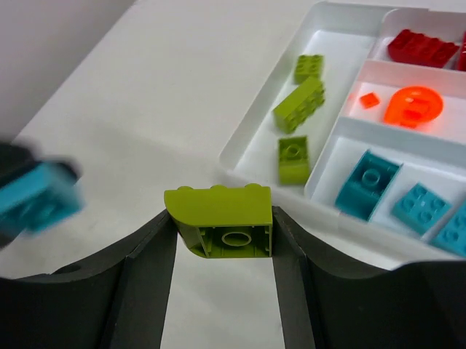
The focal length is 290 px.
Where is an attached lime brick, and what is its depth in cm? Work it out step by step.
Location: (306, 98)
Endpoints: (276, 126), (322, 84)
Apparent size = sqrt((322 - 276)^2 + (126 - 84)^2) = 62 px
True size ≈ 6.8 cm
Distance = focal length * true size / apparent size = 290 * 6.8 / 62 = 31.8 cm
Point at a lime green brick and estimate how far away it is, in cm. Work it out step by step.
Location: (223, 222)
Endpoints: (175, 222), (271, 220)
Apparent size = sqrt((271 - 175)^2 + (222 - 220)^2) = 96 px
True size ≈ 4.1 cm
Distance = focal length * true size / apparent size = 290 * 4.1 / 96 = 12.4 cm
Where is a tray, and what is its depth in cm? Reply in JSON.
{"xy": [352, 34], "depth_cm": 38.0}
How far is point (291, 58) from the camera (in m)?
0.366
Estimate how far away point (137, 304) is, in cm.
8.4
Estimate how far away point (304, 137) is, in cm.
30.2
